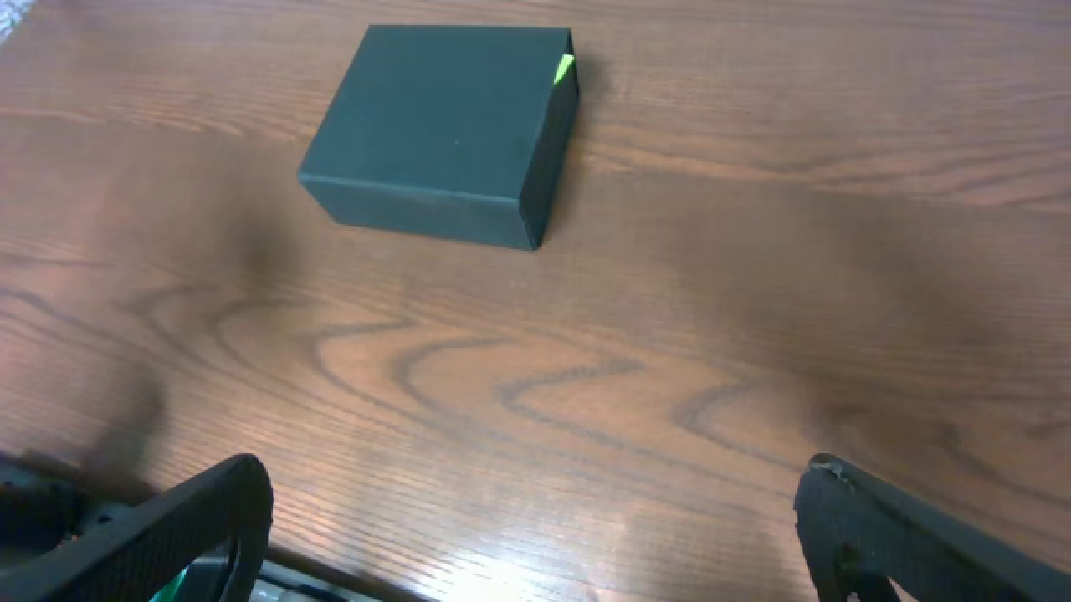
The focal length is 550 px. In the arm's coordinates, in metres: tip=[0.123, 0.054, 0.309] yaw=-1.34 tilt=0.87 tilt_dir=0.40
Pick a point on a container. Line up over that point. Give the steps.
Container: pixel (445, 136)
Where the gripper would land: (622, 534)
Offset right in the picture ≈ -0.120 m
Offset up in the picture ≈ 0.297 m
Picture right, in the arm's axes = (cos(yaw), sin(yaw)) = (cos(-1.34), sin(-1.34)) = (0.229, -0.973)
Picture up, in the arm's axes = (-sin(yaw), cos(yaw)) = (0.973, 0.229)
Move = offset right × picture right + offset up × picture up = -0.120 × (0.229, -0.973) + 0.297 × (0.973, 0.229) = (0.262, 0.185) m
New position = tip + move = (0.123, 0.054) + (0.262, 0.185) = (0.385, 0.239) m
Length of the move = √(0.262² + 0.185²) = 0.321 m
Lined up already (within 0.02 m)? 0.321 ≥ 0.02, so no
